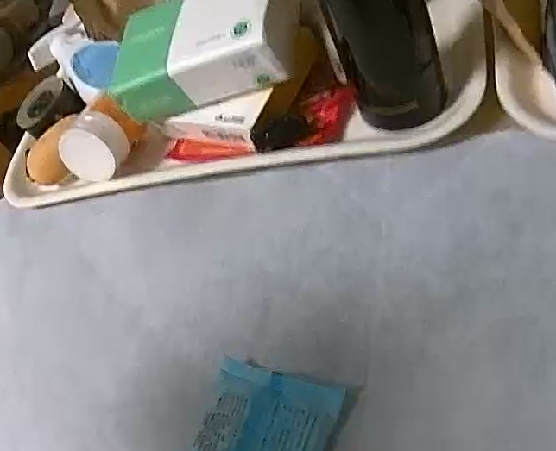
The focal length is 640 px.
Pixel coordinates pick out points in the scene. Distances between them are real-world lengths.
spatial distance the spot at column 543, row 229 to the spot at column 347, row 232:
12 cm
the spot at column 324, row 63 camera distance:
49 cm
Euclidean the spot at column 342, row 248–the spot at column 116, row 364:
17 cm
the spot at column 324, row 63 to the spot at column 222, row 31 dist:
9 cm
